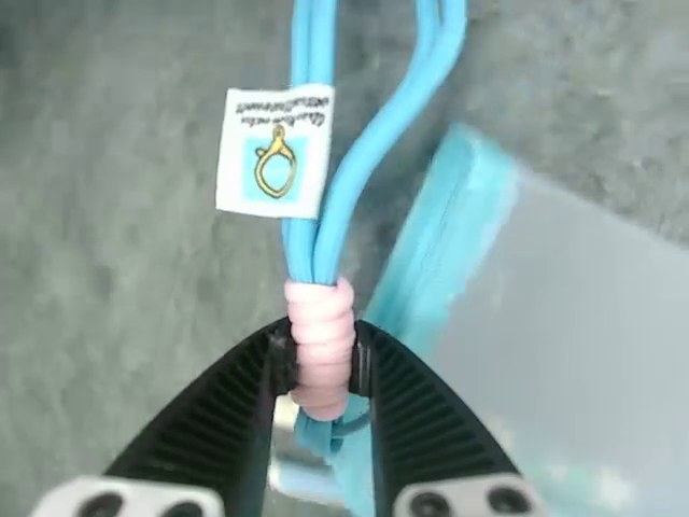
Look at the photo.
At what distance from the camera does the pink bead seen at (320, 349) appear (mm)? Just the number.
118
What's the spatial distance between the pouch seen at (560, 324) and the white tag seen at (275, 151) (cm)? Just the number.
13.9
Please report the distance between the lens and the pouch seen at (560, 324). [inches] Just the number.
7.7
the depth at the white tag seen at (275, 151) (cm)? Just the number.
11.2
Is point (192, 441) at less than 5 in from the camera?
Yep
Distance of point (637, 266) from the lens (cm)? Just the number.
19.4
